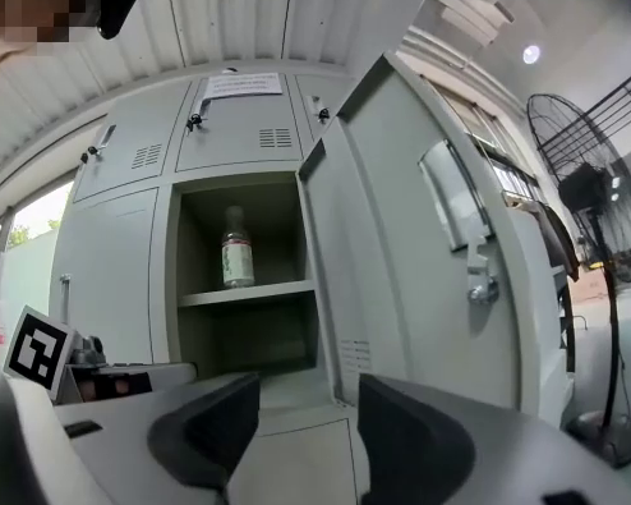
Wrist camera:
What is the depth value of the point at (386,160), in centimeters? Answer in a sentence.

The depth of the point at (386,160) is 20.1 cm.

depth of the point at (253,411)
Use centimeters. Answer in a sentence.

Looking through the camera, the point at (253,411) is about 7.6 cm away.

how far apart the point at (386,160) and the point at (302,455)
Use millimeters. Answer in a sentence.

The distance of the point at (386,160) from the point at (302,455) is about 424 mm.

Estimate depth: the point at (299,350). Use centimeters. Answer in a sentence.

From the lens, the point at (299,350) is about 62.6 cm away.

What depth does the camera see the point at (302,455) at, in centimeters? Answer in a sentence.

Looking through the camera, the point at (302,455) is about 20.1 cm away.

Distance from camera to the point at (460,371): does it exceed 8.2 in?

No.

